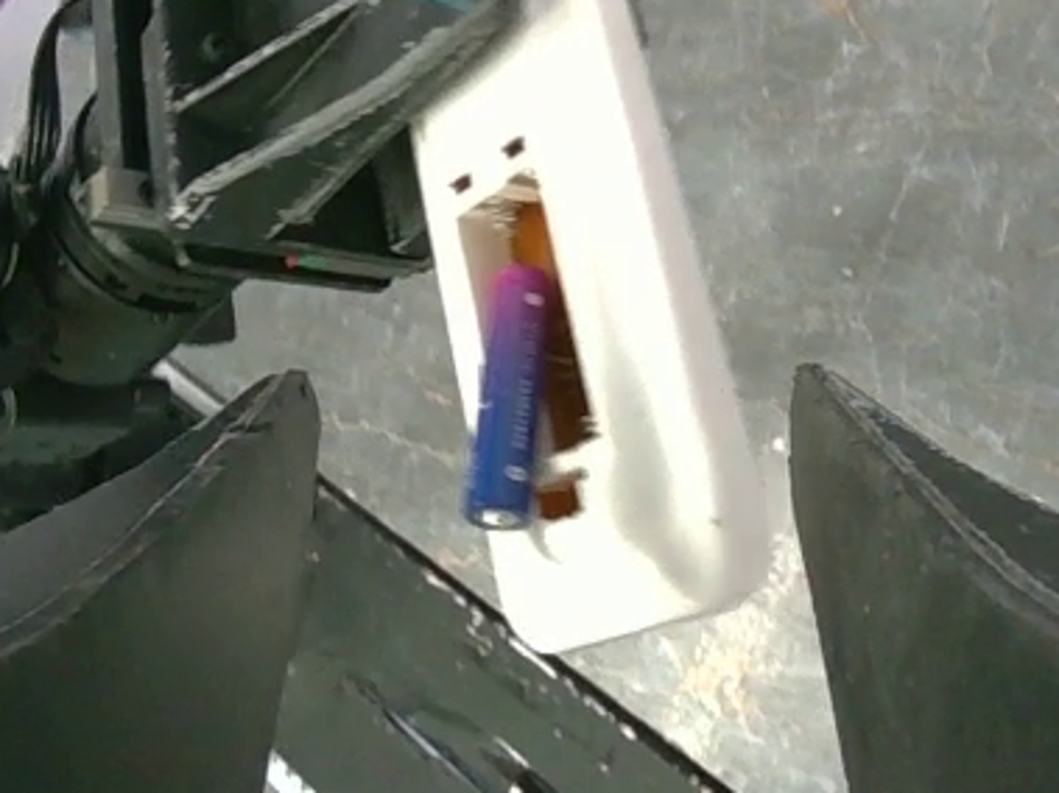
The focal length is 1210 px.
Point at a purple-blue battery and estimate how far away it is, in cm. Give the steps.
Position in the image: (509, 397)
Endpoints: (496, 530), (526, 266)
Span in the image = sqrt((526 - 496)^2 + (530 - 266)^2) = 266 px
Physical span ≈ 4.2 cm
Distance = focal length * physical span / span in the image = 1210 * 4.2 / 266 = 19.1 cm
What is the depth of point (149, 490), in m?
0.105
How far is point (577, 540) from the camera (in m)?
0.181
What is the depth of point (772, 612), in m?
0.468
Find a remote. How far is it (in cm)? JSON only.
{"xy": [644, 392], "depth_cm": 17.8}
